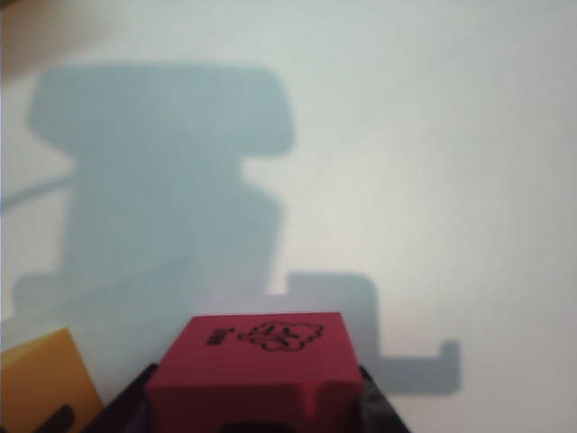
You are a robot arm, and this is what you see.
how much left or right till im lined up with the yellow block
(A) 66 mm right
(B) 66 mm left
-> (B)
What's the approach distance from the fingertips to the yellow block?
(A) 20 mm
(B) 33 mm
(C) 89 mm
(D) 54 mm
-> (A)
